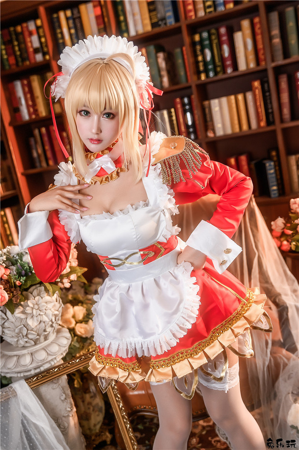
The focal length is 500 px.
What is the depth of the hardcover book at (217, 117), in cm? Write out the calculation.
Opposite edges: (214, 98), (220, 135)
Real size ≈ 21.7 cm
Apparent size = √((220 - 214)² + (135 - 98)²) = 37 px
Depth = focal length · real size / apparent size = 500 · 21.7 / 37 = 293.2 cm
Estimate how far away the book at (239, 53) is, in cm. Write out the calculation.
Opposite edges: (237, 31), (242, 70)
Real size ≈ 22.1 cm
Apparent size = √((242 - 237)² + (70 - 31)²) = 39 px
Depth = focal length · real size / apparent size = 500 · 22.1 / 39 = 283.3 cm
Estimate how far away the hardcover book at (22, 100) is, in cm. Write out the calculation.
Opposite edges: (16, 80), (26, 120)
Real size ≈ 27.5 cm
Apparent size = √((26 - 16)² + (120 - 80)²) = 41 px
Depth = focal length · real size / apparent size = 500 · 27.5 / 41 = 335.4 cm
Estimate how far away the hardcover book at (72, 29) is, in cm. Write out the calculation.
Opposite edges: (68, 9), (75, 43)
Real size ≈ 20.3 cm
Apparent size = √((75 - 68)² + (43 - 9)²) = 35 px
Depth = focal length · real size / apparent size = 500 · 20.3 / 35 = 290.0 cm
